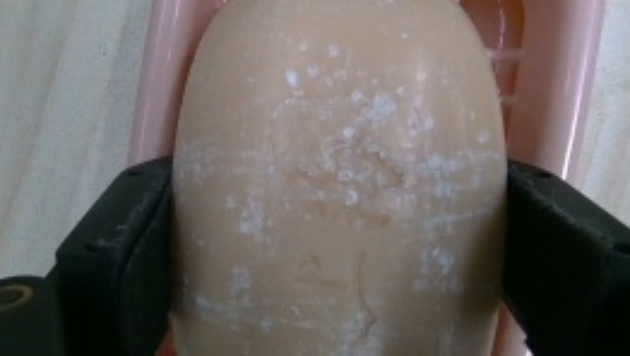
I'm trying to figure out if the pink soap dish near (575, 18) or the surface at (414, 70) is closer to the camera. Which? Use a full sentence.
Checking the pink soap dish near (575, 18) against the surface at (414, 70), the one with less depth is the surface at (414, 70).
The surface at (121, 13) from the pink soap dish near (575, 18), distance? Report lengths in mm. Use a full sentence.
The surface at (121, 13) and the pink soap dish near (575, 18) are 102 mm apart.
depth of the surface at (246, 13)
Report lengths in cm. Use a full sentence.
The distance from the camera to the surface at (246, 13) is 8.0 cm.
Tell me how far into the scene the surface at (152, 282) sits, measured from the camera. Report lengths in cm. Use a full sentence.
The range from the camera to the surface at (152, 282) is 7.7 cm.
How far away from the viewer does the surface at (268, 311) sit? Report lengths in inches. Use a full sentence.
From the viewpoint of this photo, the surface at (268, 311) is 3.0 in away.
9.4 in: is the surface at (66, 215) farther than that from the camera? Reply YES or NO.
NO
